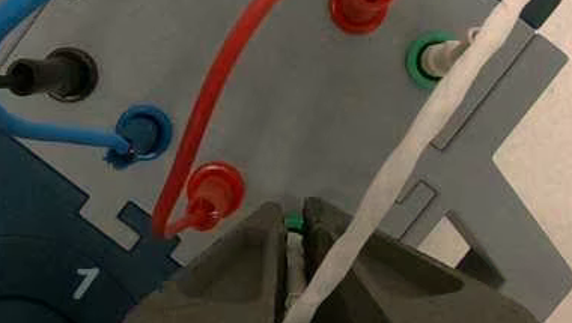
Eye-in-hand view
the surface at (449, 176) depth from viewpoint (cm):
16.0
the surface at (125, 75) depth (from camera) (cm):
15.4
distance camera to the surface at (73, 304) (cm):
16.3
depth of the surface at (167, 59) (cm):
15.4
the surface at (23, 316) depth value (cm):
15.3
viewer distance to the surface at (526, 220) (cm):
16.2
depth reading for the surface at (291, 42) (cm):
15.4
the surface at (526, 220) to the surface at (125, 75) straight line (cm):
10.5
